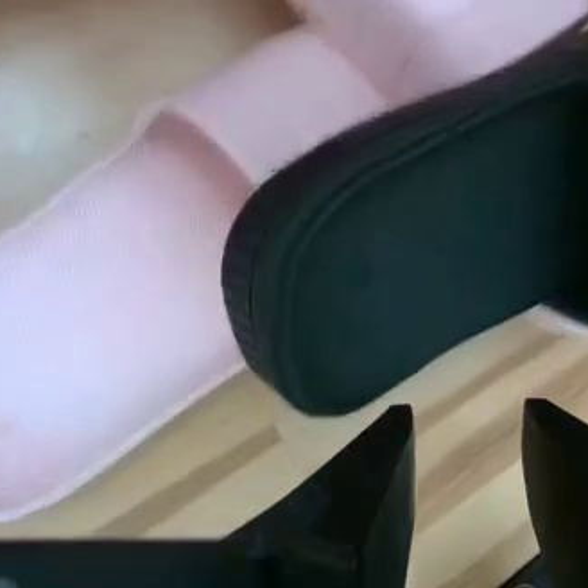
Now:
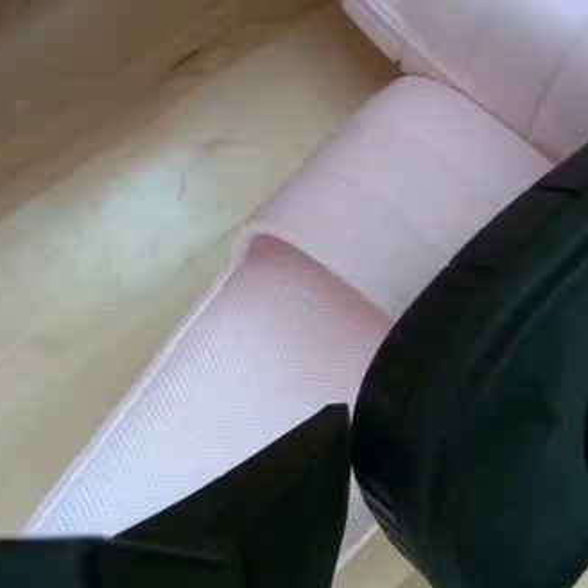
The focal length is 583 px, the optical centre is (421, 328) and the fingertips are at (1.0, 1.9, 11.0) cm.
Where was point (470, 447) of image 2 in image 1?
[307, 261]
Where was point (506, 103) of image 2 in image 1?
[374, 63]
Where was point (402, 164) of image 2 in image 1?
[288, 87]
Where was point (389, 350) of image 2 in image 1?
[250, 207]
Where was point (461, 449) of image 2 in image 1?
[301, 258]
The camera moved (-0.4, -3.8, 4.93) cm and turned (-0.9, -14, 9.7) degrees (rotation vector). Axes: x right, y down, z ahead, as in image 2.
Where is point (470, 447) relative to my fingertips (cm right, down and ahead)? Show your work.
In image 1: (307, 261)
Lens distortion: small
Without the rotation = (307, 261) rotated by (0.9, 14, -9.7) degrees = (440, 261)
Disparity in y = 261 - 447 = -186 px
Pixels from centre = 261 - 328 = -67 px
Depth = (focal length · move down - pixels from centre · move ahead) / disparity = (583 · (-3.8) - (-67) · 4.93) / (-186) = (-2215.4 - (-330.31)) / (-186) = -1885.09 / (-186) = 10.1 cm
Right of the camera = (x - centre x) · depth / focal length = (470 - 421) · 10.1 / 583 = 0.8 cm
Down from the camera = (y - centre y) · depth / focal length = (447 - 328) · 10.1 / 583 = 2.1 cm
Offset = (right, down, depth) - fingertips = (0.8, 2.1, 10.1) - (1.0, 1.9, 11.0) = (-0.2, 0.2, -0.9) cm
Is that point where the fingertips would close? yes
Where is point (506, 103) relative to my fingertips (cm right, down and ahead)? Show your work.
In image 1: (374, 63)
Lens distortion: small
Without the rotation = (374, 63) rotated by (0.9, 14, -9.7) degrees = (471, 51)
Disparity in y = 51 - 103 = -52 px
Pixels from centre = 51 - 328 = -277 px
Depth = (focal length · move down - pixels from centre · move ahead) / disparity = (583 · (-3.8) - (-277) · 4.93) / (-52) = (-2215.4 - (-1365.61)) / (-52) = -849.79 / (-52) = 16.3 cm
Right of the camera = (x - centre x) · depth / focal length = (506 - 421) · 16.3 / 583 = 2.4 cm
Down from the camera = (y - centre y) · depth / focal length = (103 - 328) · 16.3 / 583 = -6.3 cm
Offset = (right, down, depth) - fingertips = (2.4, -6.3, 16.3) - (1.0, 1.9, 11.0) = (1.4, -8.2, 5.3) cm
Is that point where the fingertips would close? no
